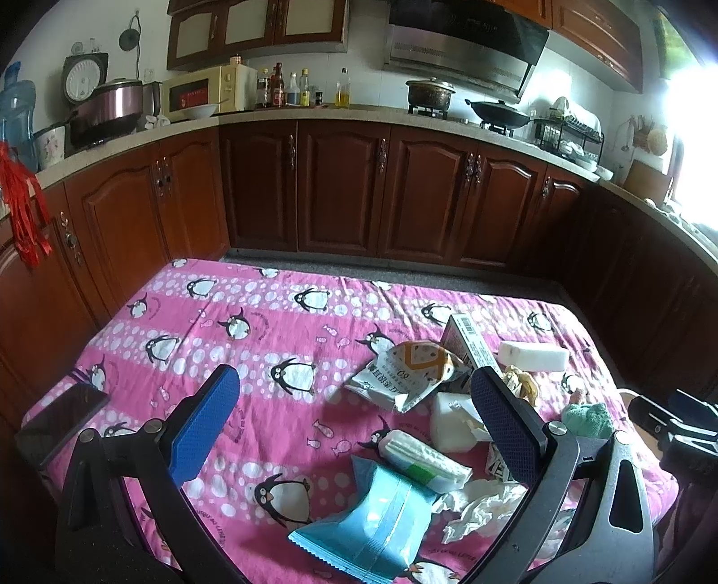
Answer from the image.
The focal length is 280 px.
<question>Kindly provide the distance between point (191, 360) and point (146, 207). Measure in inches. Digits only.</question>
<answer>28.7</answer>
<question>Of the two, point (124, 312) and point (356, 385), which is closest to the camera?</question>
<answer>point (356, 385)</answer>
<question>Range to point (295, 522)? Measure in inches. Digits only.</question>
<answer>6.7</answer>
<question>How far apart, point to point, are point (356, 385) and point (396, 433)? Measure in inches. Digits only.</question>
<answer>3.5</answer>
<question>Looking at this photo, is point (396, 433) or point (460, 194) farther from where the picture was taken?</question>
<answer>point (460, 194)</answer>
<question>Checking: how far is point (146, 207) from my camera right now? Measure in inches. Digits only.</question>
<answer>27.1</answer>
